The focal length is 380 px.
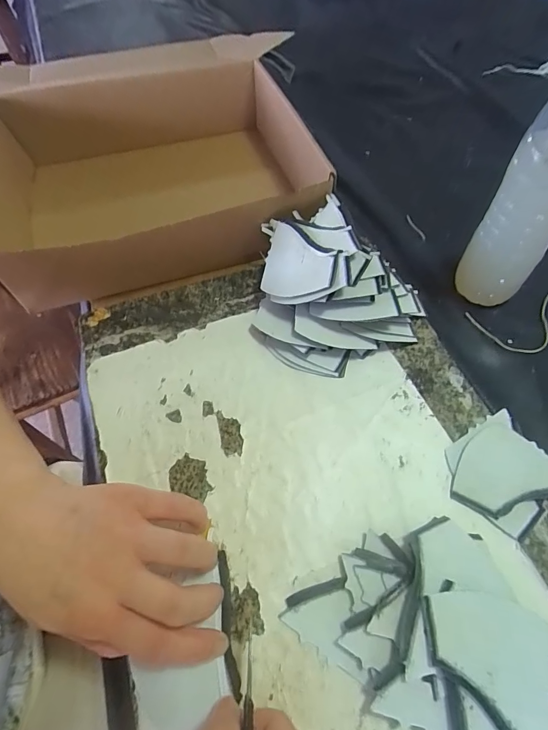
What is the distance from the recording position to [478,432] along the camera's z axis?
28.8 centimetres

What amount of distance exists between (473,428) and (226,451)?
0.20m

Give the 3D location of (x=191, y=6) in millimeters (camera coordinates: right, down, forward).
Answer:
(-182, -797, 874)

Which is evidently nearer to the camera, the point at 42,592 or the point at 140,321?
the point at 42,592

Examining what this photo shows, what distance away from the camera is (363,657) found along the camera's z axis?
0.21 meters

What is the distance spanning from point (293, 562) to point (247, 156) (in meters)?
0.51

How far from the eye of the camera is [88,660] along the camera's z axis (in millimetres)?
337

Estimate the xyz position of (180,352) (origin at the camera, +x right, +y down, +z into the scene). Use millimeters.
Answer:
(-83, -11, 339)

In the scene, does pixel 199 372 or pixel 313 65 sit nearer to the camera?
pixel 199 372

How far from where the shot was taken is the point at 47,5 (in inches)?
33.12

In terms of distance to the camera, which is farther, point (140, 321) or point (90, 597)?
point (140, 321)

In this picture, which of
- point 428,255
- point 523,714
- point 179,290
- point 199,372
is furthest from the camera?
point 428,255

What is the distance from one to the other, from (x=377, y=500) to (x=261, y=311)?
0.19m

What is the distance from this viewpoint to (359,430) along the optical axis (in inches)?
11.55

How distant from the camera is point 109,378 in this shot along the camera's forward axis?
0.33 metres

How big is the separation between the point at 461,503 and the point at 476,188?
41.9cm

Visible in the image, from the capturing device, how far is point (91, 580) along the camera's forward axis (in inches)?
7.80

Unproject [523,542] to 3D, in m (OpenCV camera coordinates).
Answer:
(0.172, 0.122, 0.248)

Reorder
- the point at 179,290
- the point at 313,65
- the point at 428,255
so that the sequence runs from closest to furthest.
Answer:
the point at 179,290
the point at 428,255
the point at 313,65

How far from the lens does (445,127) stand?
0.62 m

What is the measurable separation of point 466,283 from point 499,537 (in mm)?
248

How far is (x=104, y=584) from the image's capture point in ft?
0.65

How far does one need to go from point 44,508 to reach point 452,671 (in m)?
0.24
